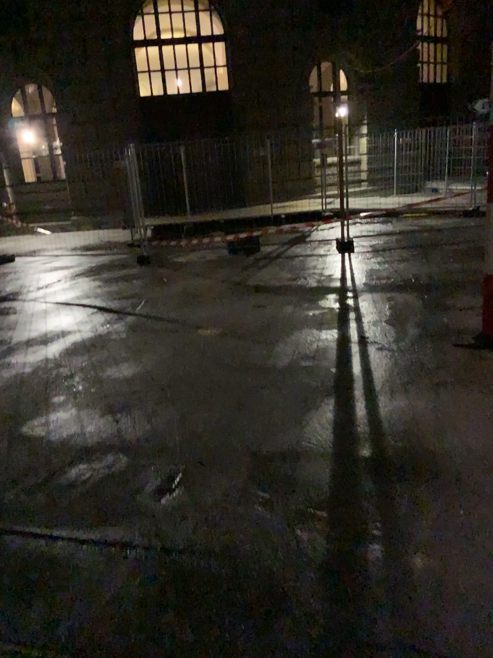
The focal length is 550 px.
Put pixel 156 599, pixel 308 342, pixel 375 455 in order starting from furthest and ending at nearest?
pixel 308 342
pixel 375 455
pixel 156 599

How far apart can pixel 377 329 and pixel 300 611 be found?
314cm

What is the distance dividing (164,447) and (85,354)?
1.83 metres

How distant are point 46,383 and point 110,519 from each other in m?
1.87

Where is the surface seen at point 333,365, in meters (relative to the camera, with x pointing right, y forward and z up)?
(0.62, 3.86, -0.30)

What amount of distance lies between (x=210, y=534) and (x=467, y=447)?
1314mm

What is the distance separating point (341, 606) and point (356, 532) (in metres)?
0.37

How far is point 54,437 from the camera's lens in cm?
299

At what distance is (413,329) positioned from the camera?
448 cm

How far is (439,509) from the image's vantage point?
216cm

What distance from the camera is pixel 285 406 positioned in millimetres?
3238

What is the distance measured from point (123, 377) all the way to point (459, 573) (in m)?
2.59

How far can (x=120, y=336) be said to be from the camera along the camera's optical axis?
4.75 meters

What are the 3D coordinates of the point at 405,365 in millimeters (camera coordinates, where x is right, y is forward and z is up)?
(1093, 3730, -294)

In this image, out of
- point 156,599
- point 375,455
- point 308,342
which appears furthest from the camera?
point 308,342

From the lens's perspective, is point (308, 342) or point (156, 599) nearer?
point (156, 599)

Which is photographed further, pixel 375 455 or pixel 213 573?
pixel 375 455

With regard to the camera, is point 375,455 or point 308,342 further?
point 308,342

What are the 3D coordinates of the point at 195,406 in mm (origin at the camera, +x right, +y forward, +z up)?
(-304, 3309, -510)

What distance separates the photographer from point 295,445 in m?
2.75

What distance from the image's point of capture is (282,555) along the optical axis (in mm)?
1938

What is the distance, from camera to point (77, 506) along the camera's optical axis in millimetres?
2316

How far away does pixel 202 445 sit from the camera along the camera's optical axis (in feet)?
9.22
